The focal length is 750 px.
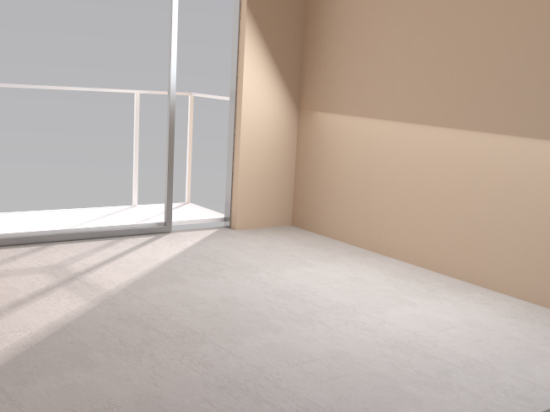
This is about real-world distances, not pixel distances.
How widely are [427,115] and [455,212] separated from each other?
73 centimetres

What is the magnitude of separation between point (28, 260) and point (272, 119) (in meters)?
2.33

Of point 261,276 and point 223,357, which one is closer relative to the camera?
point 223,357

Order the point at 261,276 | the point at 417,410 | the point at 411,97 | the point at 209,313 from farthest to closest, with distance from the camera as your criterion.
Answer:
the point at 411,97 > the point at 261,276 > the point at 209,313 > the point at 417,410

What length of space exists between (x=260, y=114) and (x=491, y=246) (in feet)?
7.61

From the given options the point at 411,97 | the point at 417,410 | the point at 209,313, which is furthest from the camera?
the point at 411,97

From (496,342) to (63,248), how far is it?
308 centimetres

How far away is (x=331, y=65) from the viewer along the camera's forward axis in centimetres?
607

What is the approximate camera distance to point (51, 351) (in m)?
3.45

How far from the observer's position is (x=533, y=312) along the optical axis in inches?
174

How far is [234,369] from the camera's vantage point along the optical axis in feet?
10.9

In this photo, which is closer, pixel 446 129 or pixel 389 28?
pixel 446 129

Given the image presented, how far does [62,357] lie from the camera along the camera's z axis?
3383 mm

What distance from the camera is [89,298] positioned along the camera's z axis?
4252 mm

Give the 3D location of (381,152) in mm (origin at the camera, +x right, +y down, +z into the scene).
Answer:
(809, -409, 5643)

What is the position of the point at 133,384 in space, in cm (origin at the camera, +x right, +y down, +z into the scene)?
(-58, 74, 313)

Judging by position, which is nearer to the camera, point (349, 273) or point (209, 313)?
point (209, 313)

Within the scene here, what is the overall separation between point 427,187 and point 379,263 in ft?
2.15

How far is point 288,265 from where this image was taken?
5209mm

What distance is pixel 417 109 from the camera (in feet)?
17.4

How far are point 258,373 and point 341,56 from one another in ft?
11.0

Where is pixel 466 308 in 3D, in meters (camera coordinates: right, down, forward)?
(1.15, 0.62, 4.42)

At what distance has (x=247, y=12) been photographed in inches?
236
